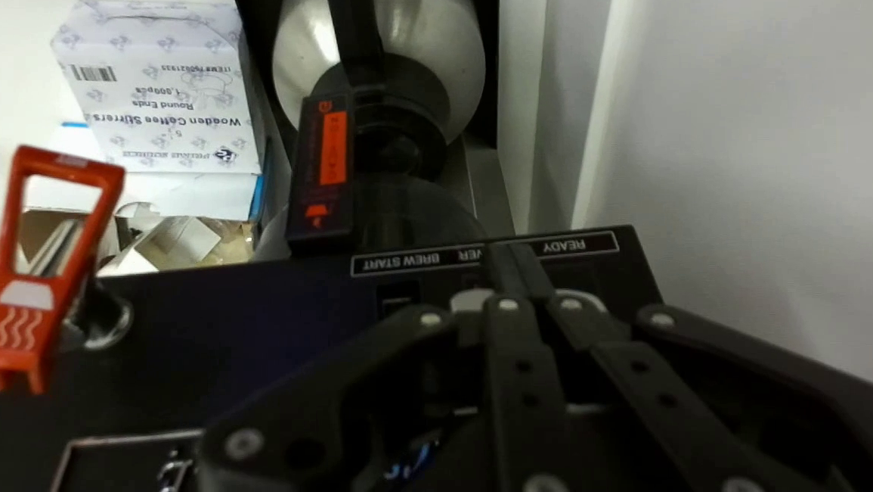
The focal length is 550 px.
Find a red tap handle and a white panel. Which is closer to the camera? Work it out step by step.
Red tap handle: at (31, 317), depth ~ 14.2 cm
White panel: at (733, 144), depth ~ 25.0 cm
Depths: 14.2 < 25.0
Closer: red tap handle
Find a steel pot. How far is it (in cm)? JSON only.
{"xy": [416, 15], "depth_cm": 38.8}
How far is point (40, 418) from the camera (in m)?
0.168
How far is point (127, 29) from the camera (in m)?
0.441
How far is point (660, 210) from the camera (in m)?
0.338
